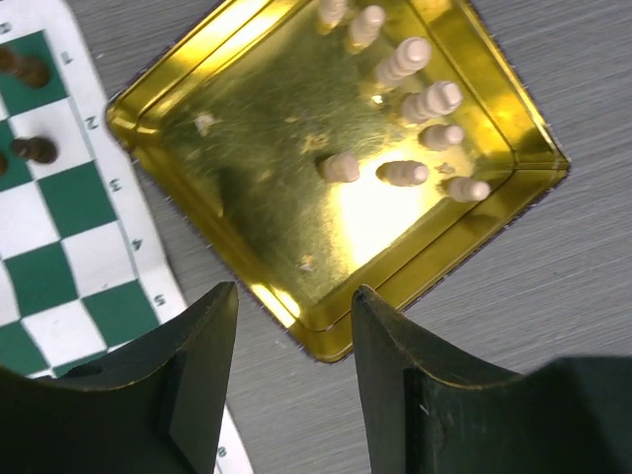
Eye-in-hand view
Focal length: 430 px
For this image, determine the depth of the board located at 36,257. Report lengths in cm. About 24.6 cm.
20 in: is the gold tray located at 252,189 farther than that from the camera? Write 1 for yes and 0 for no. 0
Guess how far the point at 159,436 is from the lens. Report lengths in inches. Its depth is about 2.6 in.
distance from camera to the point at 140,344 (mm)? I'd say 90 mm.
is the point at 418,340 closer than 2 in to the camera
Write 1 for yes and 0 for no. 0
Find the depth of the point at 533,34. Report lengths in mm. That's 261 mm.
